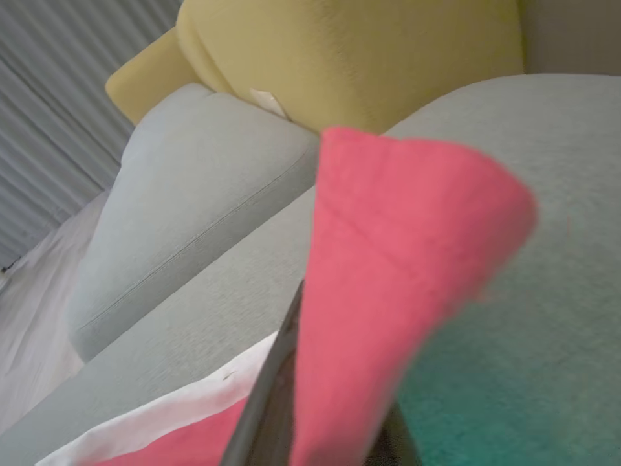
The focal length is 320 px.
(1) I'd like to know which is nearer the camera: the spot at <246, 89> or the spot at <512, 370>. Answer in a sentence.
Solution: Depth-wise, of the spot at <246, 89> and the spot at <512, 370>, the nearer is the spot at <512, 370>.
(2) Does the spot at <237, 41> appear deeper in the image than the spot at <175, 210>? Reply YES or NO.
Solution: YES
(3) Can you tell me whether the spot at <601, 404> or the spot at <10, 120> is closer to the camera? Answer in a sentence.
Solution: Between the spot at <601, 404> and the spot at <10, 120>, the one closer to the camera is the spot at <601, 404>.
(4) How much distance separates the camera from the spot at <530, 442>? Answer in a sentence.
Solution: The spot at <530, 442> sits 0.107 m from the camera.
